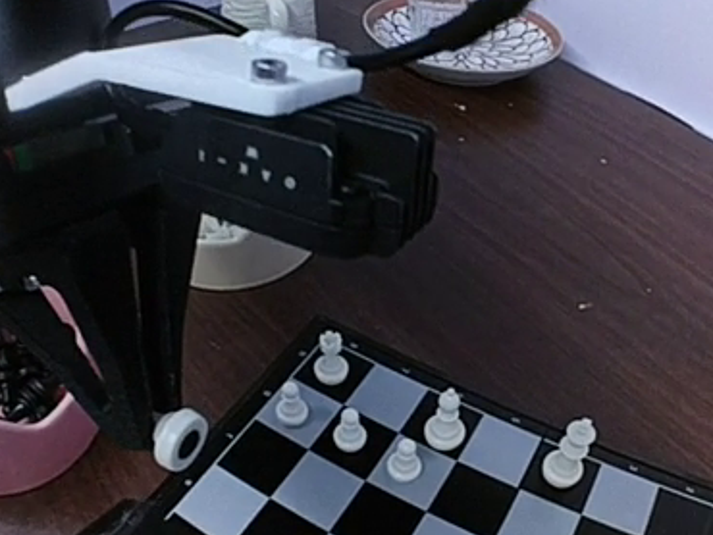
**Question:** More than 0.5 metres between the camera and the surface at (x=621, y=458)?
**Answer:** no

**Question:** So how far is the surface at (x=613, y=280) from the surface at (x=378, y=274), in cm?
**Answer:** 15.8 centimetres

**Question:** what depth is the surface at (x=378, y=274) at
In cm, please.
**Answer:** 41.9 centimetres

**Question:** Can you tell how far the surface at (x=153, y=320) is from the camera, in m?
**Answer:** 0.181 metres

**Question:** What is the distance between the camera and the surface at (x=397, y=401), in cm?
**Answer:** 32.8 centimetres

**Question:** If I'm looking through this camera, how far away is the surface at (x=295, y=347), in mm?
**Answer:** 354 millimetres

